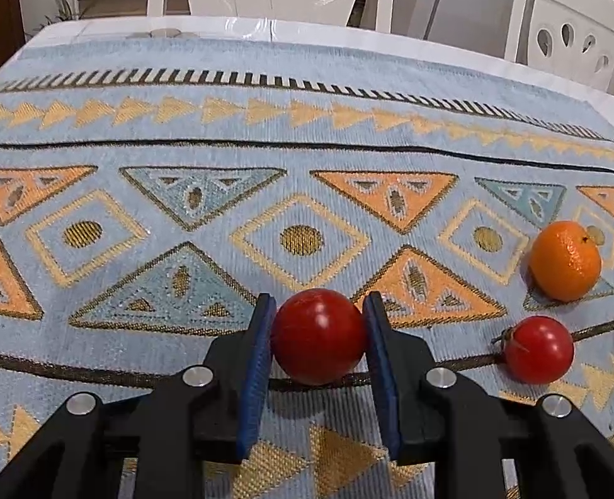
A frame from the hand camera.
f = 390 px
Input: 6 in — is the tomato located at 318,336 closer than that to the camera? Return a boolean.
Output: true
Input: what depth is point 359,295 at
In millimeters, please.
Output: ~161 mm
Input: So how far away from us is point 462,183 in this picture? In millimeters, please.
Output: ~214 mm
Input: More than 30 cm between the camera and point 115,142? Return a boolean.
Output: false
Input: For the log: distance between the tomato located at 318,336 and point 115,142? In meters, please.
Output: ~0.162 m
